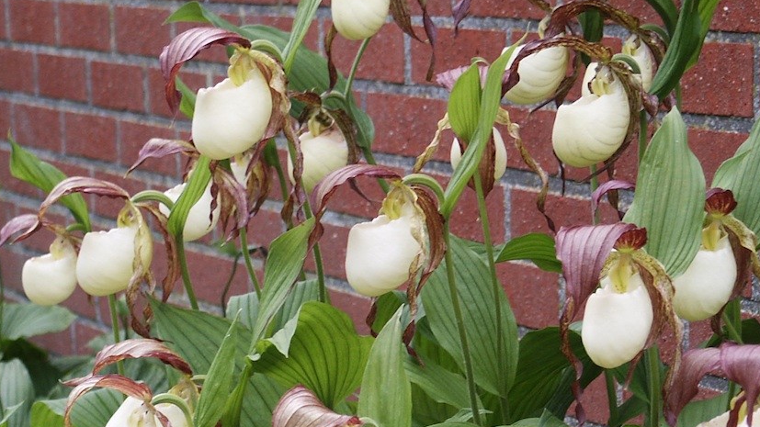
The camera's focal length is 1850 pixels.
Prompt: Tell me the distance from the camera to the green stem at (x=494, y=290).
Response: 117.6 cm.

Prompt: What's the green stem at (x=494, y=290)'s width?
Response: 0.6 cm.

